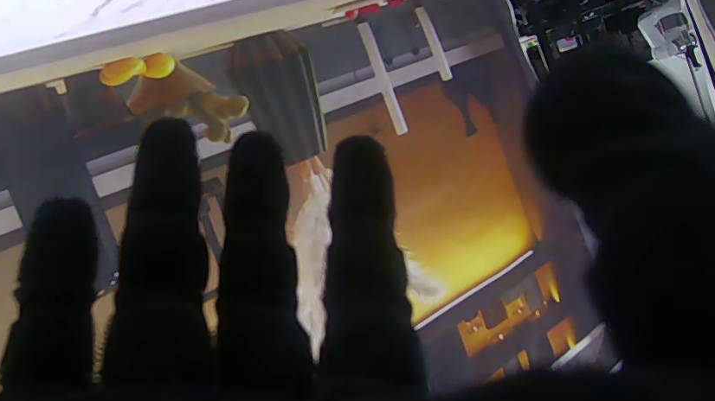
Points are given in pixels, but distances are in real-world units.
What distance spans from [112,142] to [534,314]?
749 millimetres

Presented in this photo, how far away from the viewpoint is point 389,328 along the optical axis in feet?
0.339

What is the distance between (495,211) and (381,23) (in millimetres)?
375

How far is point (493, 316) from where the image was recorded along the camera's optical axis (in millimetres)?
853

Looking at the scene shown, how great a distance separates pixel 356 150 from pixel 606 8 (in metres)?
2.998

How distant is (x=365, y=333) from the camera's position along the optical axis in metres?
0.101

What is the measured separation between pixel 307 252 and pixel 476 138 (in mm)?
373

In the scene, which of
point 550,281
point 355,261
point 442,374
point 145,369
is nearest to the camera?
point 145,369

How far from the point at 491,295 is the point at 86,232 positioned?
2.661 feet

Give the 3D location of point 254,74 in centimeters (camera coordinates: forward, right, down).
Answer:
(64.0, -14.5, -17.8)

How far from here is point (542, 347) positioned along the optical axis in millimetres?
908

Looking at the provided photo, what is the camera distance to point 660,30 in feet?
8.243

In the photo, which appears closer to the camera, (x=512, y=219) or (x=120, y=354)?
(x=120, y=354)

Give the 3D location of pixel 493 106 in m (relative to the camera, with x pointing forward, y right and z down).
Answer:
(0.888, 0.237, -0.170)

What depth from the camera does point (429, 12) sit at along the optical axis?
0.820 metres

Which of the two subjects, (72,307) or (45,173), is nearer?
(72,307)

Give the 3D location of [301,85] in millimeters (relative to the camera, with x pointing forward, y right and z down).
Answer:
(681, -83, -169)

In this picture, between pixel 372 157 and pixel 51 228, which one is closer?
pixel 51 228

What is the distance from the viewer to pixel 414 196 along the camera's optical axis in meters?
0.784

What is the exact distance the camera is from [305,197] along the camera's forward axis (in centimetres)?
68.7

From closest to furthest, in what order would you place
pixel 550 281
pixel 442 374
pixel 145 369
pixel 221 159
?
pixel 145 369
pixel 221 159
pixel 442 374
pixel 550 281

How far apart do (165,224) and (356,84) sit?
2.168 feet

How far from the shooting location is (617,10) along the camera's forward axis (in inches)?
103.78
